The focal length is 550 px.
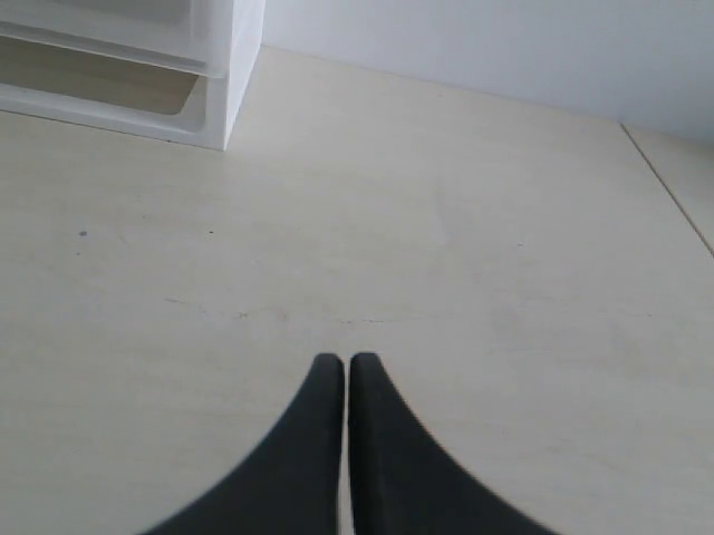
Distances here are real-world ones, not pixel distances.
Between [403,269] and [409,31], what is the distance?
0.35 m

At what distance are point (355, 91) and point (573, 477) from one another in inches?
16.68

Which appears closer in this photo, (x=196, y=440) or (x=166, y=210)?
(x=196, y=440)

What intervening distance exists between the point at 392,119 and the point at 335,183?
0.470 ft

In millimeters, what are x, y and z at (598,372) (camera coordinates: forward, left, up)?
(333, -146, -77)

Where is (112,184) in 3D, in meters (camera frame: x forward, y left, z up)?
(0.376, 0.165, 0.041)

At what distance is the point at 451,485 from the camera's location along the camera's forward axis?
0.07m

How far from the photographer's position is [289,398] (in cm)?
27.5

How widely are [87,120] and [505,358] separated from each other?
346mm

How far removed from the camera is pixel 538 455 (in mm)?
280

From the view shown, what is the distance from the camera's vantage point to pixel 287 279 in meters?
0.34

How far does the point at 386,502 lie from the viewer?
0.214 ft

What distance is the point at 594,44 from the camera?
0.60 m

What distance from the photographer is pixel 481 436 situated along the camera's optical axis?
0.28 meters

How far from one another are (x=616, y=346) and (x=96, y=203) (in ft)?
1.14

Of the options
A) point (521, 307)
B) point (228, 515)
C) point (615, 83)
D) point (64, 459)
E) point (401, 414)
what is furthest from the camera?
point (615, 83)

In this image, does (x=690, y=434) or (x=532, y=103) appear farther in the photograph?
(x=532, y=103)

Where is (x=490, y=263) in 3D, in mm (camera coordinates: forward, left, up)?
(394, -97, -14)

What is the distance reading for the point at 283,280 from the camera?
338 millimetres

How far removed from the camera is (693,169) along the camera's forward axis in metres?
0.60

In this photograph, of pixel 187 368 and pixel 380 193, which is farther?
pixel 380 193

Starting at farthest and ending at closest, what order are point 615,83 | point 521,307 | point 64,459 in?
point 615,83, point 521,307, point 64,459

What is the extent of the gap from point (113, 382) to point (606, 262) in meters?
0.35
